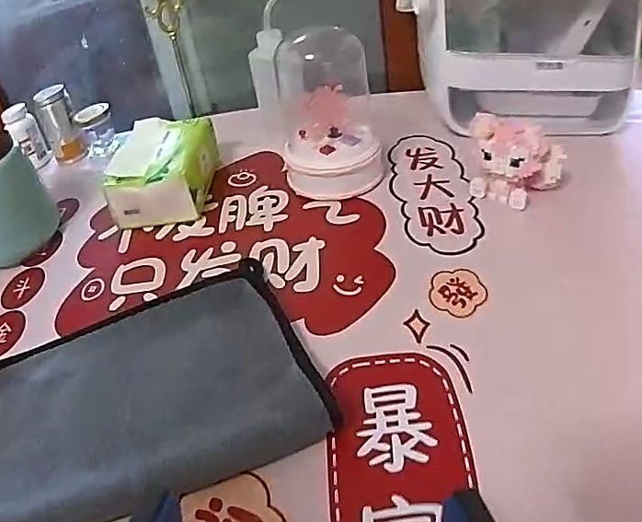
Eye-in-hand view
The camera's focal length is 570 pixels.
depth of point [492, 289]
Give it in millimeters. Point [492, 289] sits about 469 millimeters away.
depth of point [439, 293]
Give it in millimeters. Point [439, 293] sits about 473 millimeters away.
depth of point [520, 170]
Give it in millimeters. Point [520, 170] sits about 533 millimeters away.
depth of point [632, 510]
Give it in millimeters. Point [632, 510] sits about 303 millimeters away.
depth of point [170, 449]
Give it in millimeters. Point [170, 449] sits about 362 millimeters away.
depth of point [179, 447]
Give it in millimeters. Point [179, 447] sits about 362 millimeters away.
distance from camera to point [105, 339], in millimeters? Estimated at 467 millimeters.
